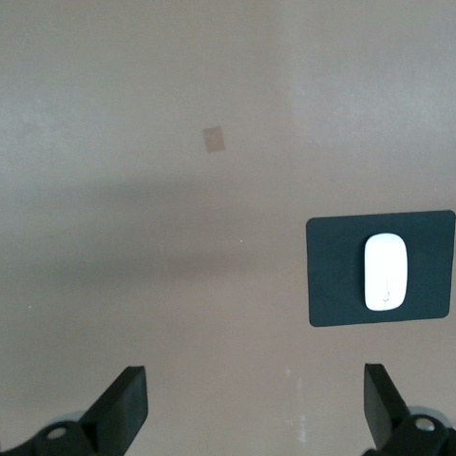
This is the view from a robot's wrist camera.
Prompt: The white mouse at [386, 260] left of the gripper? Return a boolean.
Response: false

Prompt: I'd like the distance from the camera to the white mouse at [386, 260]. Report lengths in metres. No need to be exact. Reply in plain English.
Response: The range from the camera to the white mouse at [386, 260] is 0.50 m.

